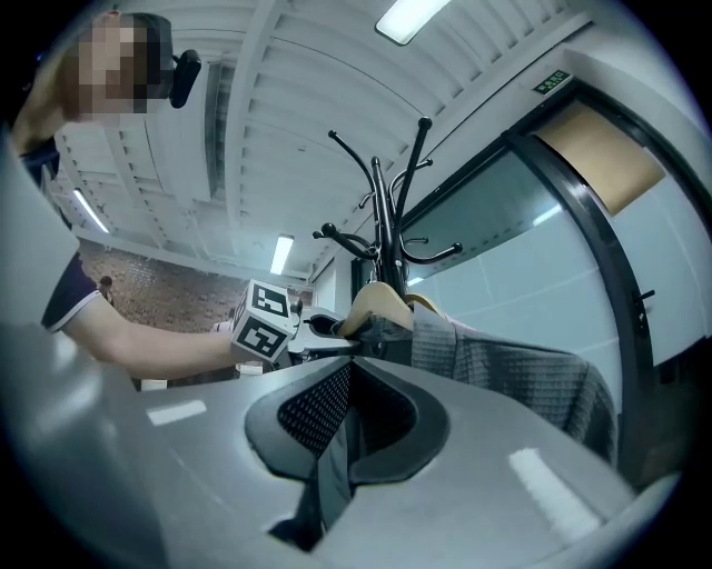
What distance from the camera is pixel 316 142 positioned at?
131.3 centimetres

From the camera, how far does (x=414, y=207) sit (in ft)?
5.82

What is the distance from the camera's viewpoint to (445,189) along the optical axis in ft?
4.79

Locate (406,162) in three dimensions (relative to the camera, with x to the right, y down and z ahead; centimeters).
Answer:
(49.6, -110.9, 138.9)

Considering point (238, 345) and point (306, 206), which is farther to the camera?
point (306, 206)

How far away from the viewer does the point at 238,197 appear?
5.775ft

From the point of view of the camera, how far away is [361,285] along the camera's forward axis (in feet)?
8.75

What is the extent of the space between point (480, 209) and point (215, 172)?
261.1 cm

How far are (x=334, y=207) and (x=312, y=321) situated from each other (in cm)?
207.8

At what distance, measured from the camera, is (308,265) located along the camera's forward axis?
11.318ft

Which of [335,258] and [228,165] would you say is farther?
[335,258]

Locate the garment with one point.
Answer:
(523, 373)

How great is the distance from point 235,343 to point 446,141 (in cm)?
178.6

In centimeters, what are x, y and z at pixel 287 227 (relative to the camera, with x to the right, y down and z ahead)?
(-101.9, -77.5, 239.2)

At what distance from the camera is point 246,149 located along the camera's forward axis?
4.153ft

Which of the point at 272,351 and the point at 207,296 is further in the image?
the point at 207,296

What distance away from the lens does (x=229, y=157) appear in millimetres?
1156

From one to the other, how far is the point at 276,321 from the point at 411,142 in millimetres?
1869
